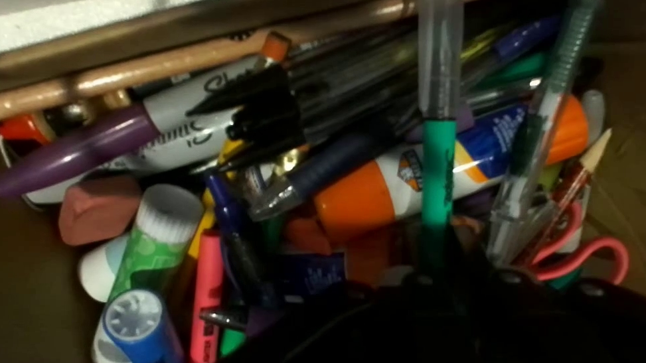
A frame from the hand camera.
Input: Which side edge of the image, right or left, would the pink eraser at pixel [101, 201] reach if pushed sideways along the longest route out?
Output: right
Input: A card covers exactly one half of the image, right or left. Which half must it be if the pink eraser is hidden?
Output: left
